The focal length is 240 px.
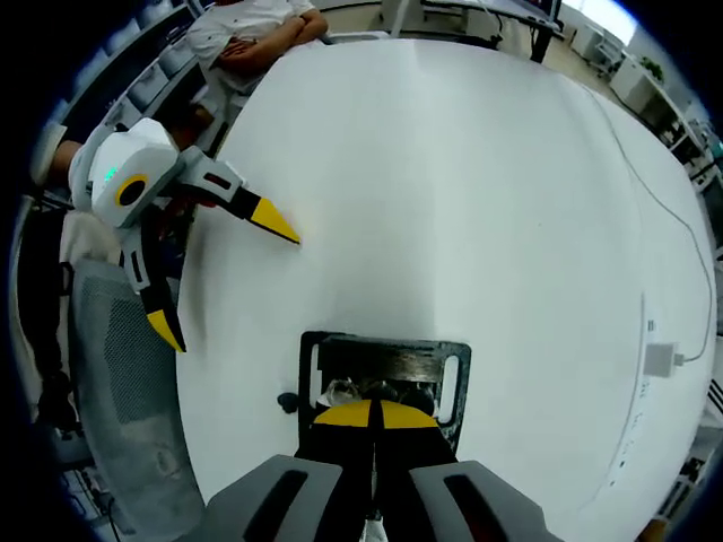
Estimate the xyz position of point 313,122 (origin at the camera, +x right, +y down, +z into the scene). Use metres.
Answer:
(-0.073, -0.199, 0.232)

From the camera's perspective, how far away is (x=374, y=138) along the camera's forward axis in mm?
217

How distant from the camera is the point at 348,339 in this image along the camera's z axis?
16.0 centimetres

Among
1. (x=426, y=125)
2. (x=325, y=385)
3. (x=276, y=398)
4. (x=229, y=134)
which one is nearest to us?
(x=325, y=385)

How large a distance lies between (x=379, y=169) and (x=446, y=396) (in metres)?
0.211

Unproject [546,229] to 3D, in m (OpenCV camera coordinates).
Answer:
(0.165, -0.056, 0.183)

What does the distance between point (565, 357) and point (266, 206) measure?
0.962ft

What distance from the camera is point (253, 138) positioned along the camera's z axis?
242 mm

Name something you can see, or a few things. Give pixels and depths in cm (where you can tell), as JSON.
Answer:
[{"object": "vise", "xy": [384, 359], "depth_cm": 14.3}, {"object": "vial", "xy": [341, 391], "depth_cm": 13.6}, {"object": "mesh chair", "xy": [125, 374]}]

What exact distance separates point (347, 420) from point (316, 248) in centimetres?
15.5

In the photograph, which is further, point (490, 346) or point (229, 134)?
point (229, 134)

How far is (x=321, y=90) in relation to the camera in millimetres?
243

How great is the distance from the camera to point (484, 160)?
0.656ft

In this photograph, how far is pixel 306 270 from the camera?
204 millimetres

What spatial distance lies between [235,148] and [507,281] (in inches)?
14.11

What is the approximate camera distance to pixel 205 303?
0.701 feet

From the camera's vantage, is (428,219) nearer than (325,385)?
No

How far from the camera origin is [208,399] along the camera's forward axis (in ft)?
0.651
